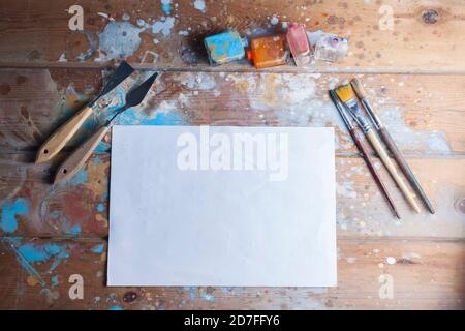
Tip to tip, the palette knife with wooden handle at (100, 133) measures about 194 mm.
Tip to tip, the blank white paper sheet at (221, 207) measures about 296 mm.
Tip to tip, the paintbrush at (391, 144) measures about 206 mm.
Side to side, the width of the paintbrush at (391, 144) is about 11 mm.
As the crow flies, the palette knife with wooden handle at (100, 133) to the paintbrush at (391, 144) is 382 mm.
